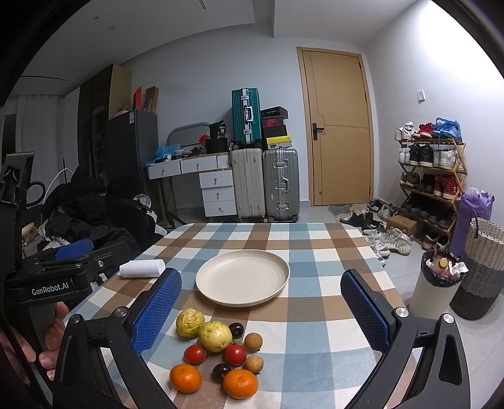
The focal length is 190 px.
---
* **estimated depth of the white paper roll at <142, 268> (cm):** 40
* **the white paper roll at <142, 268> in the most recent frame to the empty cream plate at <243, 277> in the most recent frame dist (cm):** 25
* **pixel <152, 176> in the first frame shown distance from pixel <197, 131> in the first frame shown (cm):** 80
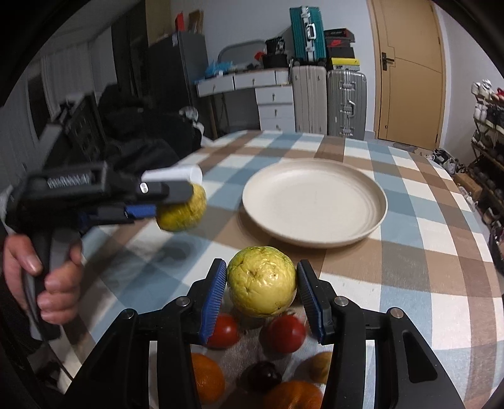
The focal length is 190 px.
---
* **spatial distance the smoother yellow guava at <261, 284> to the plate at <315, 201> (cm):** 19
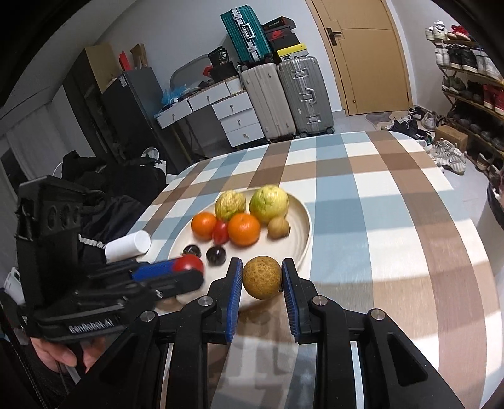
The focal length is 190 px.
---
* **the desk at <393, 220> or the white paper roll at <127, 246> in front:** desk
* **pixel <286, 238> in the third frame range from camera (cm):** 24
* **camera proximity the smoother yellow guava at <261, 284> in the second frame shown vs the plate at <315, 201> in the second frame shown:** smoother yellow guava
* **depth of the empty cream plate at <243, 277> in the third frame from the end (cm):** 41
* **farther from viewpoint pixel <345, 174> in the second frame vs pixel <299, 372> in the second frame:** pixel <345, 174> in the second frame
